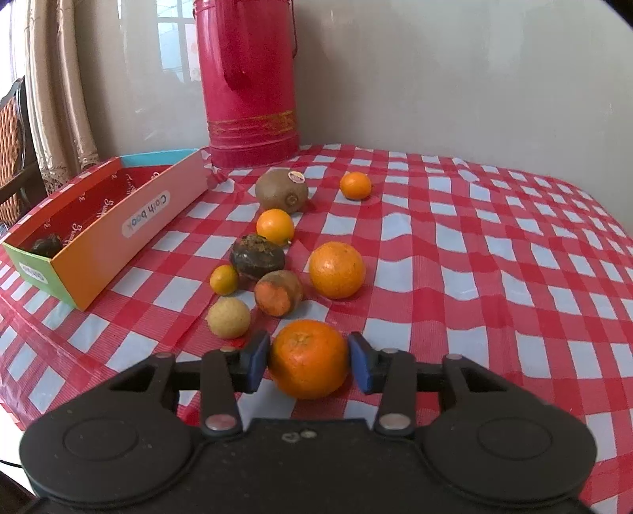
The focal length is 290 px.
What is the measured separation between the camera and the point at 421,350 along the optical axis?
171mm

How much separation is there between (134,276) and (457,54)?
1.876 ft

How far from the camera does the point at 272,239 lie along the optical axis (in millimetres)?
252

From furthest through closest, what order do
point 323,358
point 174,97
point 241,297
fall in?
1. point 174,97
2. point 241,297
3. point 323,358

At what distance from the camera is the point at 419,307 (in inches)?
7.79

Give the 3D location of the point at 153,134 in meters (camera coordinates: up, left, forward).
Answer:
(0.336, 0.390, 0.611)

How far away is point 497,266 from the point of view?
0.735ft

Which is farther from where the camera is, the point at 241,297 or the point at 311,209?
the point at 311,209

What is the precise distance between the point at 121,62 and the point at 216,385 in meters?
0.83

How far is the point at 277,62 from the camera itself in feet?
1.17

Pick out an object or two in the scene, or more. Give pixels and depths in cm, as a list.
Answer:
- checked cloth (475,253): 24.5 cm
- shallow box (99,253): 21.8 cm
- orange (309,358): 13.6 cm
- kiwi (282,191): 28.8 cm

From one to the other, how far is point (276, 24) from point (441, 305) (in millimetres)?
423

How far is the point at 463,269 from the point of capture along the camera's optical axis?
0.749 feet

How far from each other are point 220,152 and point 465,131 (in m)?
0.43

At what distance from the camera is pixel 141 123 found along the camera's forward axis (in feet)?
1.95

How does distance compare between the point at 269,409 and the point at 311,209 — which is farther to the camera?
the point at 311,209

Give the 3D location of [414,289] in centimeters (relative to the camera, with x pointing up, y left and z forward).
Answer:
(-1.5, -7.8, 21.1)

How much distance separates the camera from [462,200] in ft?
1.06
